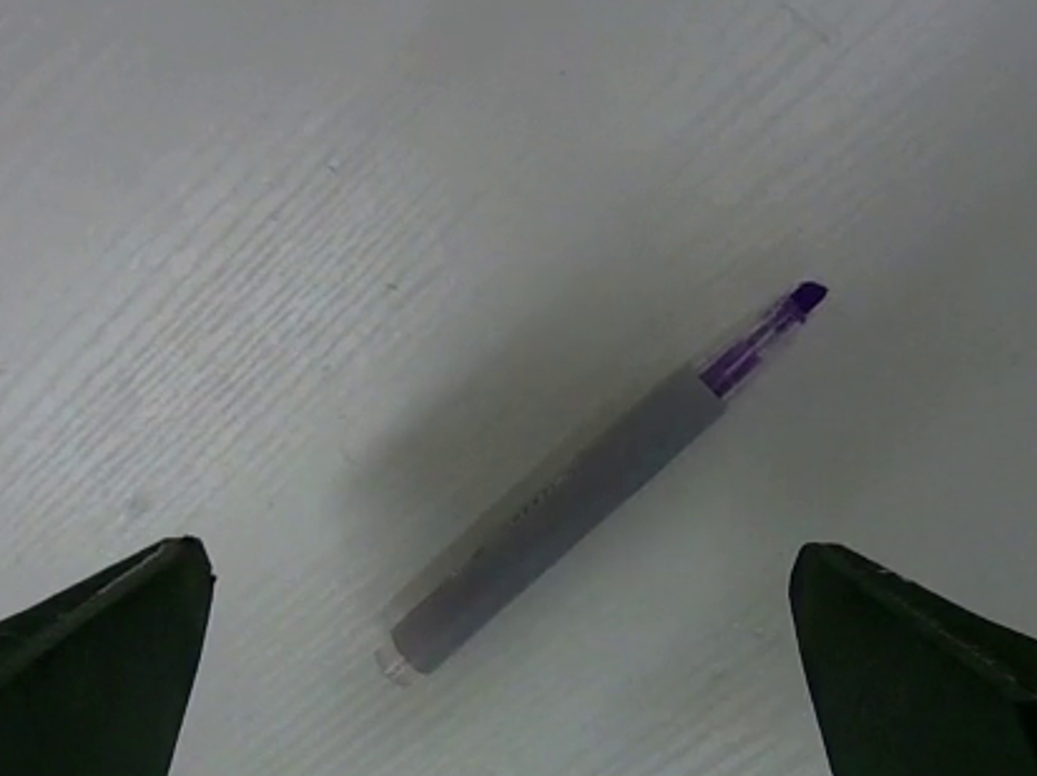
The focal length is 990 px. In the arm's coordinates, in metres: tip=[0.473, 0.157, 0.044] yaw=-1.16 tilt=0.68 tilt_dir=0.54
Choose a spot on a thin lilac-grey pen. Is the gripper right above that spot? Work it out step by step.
Thin lilac-grey pen: at (608, 470)
Going straight down, the gripper lands at: (520, 501)
Gap right in the picture ≈ 0.017 m
Gap up in the picture ≈ 0.007 m
Picture right, in the arm's axes = (cos(yaw), sin(yaw)) = (cos(-1.16), sin(-1.16)) = (0.399, -0.917)
Picture up, in the arm's axes = (-sin(yaw), cos(yaw)) = (0.917, 0.399)
Move = gap right × picture right + gap up × picture up = 0.017 × (0.399, -0.917) + 0.007 × (0.917, 0.399) = (0.013, -0.013) m
New position = tip + move = (0.473, 0.157) + (0.013, -0.013) = (0.486, 0.144) m
Distance to move = √(0.013² + (-0.013)²) = 0.018 m
Lined up (within 0.02 m)? 0.018 < 0.02, so yes
